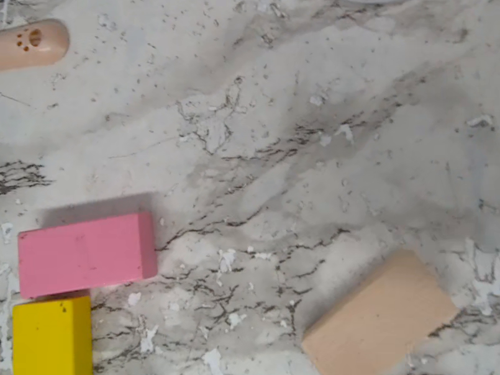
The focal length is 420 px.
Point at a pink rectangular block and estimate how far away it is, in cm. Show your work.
Position in the image: (87, 254)
Endpoints: (19, 266), (154, 244)
Size in the image = sqrt((154 - 19)^2 + (266 - 244)^2) = 137 px
Actual size ≈ 6.3 cm
Distance from the camera = focal length * actual size / size in the image = 420 * 6.3 / 137 = 19.3 cm
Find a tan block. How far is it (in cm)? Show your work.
Position in the image: (397, 305)
Endpoints: (320, 372), (434, 276)
Size in the image = sqrt((434 - 320)^2 + (372 - 276)^2) = 149 px
Actual size ≈ 6.0 cm
Distance from the camera = focal length * actual size / size in the image = 420 * 6.0 / 149 = 16.9 cm
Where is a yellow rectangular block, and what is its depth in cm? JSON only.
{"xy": [50, 326], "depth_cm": 18.8}
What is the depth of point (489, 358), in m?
0.18
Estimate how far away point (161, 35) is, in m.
0.22
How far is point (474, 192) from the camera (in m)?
0.19
